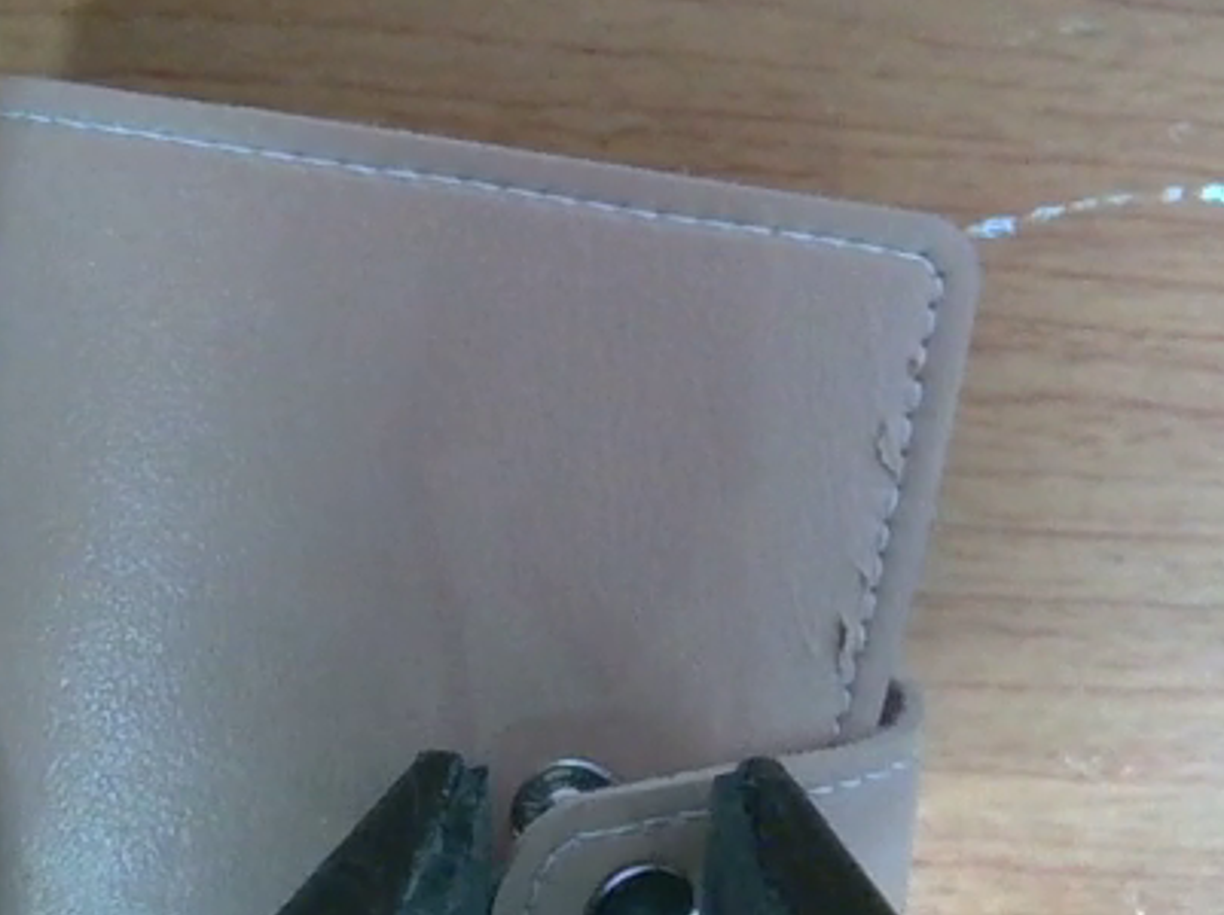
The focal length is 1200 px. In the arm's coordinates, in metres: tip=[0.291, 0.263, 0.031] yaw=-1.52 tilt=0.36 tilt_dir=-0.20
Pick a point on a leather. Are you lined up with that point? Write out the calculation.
Leather: at (383, 446)
Where the gripper would land: (612, 809)
Offset right in the image: about -0.018 m
Offset up in the image: about 0.030 m
Image right, in the arm's axes = (cos(yaw), sin(yaw)) = (cos(-1.52), sin(-1.52)) = (0.051, -0.999)
Image up, in the arm's axes = (-sin(yaw), cos(yaw)) = (0.999, 0.051)
Move = offset right * image right + offset up * image up = -0.018 * (0.051, -0.999) + 0.030 * (0.999, 0.051) = (0.029, 0.020) m
New position = tip + move = (0.291, 0.263) + (0.029, 0.020) = (0.320, 0.283) m
Length of the move = sqrt(0.029^2 + 0.020^2) = 0.035 m
Lined up (within 0.02 m)? 0.035 >= 0.02, so no
